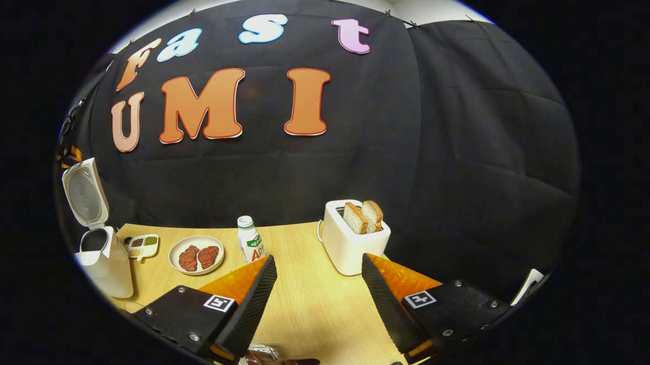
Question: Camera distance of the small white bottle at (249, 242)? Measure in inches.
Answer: Close to 13.7 in.

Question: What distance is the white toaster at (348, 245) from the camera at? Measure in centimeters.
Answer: Approximately 35.2 cm.

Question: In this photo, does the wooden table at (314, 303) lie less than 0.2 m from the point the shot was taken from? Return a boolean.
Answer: False

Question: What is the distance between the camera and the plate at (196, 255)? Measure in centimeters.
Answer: I'd estimate 40.1 cm.

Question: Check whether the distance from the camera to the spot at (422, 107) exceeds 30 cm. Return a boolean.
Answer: True

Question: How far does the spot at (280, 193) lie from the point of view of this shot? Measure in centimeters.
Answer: The depth is 67.8 cm.

